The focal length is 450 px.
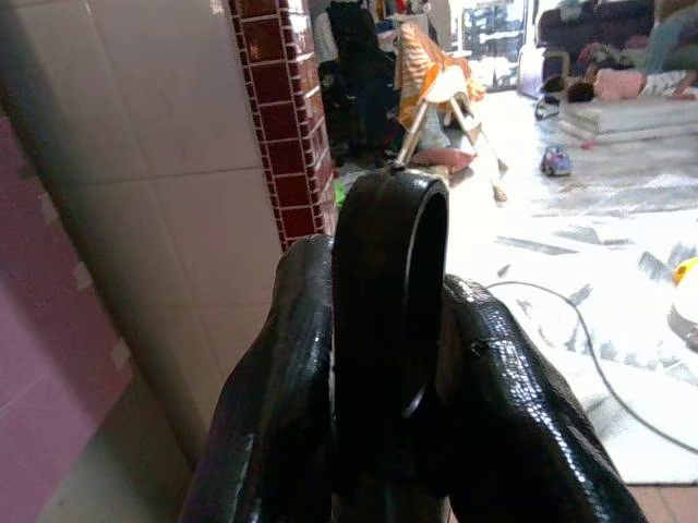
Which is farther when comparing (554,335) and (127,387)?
(554,335)

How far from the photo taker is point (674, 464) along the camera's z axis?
0.92 m

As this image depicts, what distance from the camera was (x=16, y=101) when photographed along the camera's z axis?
0.60 meters

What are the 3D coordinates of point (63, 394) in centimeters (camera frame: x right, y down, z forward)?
(-36.1, 16.9, 55.6)

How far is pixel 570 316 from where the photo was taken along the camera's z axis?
53.63 inches

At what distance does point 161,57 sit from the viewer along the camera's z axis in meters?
0.56

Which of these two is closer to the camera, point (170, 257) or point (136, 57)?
point (136, 57)

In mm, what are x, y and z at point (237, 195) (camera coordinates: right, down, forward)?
(-166, -95, 644)

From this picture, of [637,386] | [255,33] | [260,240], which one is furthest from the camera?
[637,386]

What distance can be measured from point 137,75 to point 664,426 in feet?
4.05

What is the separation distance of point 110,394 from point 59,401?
0.11 m

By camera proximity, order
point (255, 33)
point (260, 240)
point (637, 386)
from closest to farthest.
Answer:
point (255, 33) → point (260, 240) → point (637, 386)

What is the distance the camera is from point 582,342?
49.51 inches

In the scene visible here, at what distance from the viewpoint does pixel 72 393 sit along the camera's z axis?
0.57 m

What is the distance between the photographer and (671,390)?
107.8 centimetres

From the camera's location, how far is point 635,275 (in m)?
1.50

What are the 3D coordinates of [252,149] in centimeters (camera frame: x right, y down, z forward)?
(-13.5, -15.2, 60.6)

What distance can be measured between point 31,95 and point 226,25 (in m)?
0.29

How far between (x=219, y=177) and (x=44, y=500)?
446 mm

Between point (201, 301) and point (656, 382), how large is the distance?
110.2 centimetres

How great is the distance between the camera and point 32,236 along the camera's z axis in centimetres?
54.1

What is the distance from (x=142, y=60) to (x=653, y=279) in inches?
62.76
